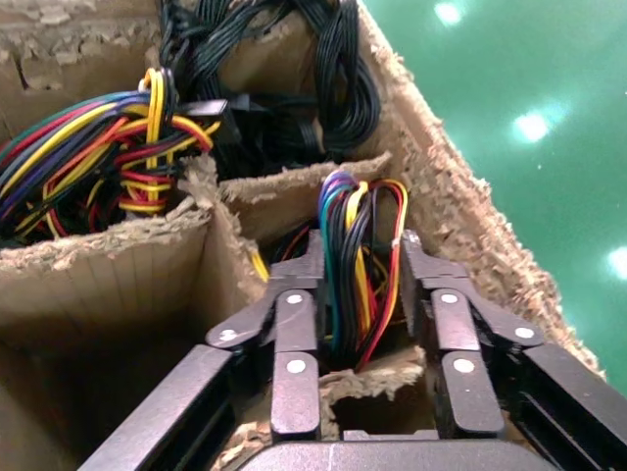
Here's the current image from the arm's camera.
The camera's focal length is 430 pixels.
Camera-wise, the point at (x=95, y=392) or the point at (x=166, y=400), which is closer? the point at (x=166, y=400)
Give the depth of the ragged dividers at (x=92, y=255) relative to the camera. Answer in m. around 0.15 m
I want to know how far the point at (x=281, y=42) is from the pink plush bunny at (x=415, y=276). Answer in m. I'd need a view that shows the pink plush bunny, and this one doesn't.
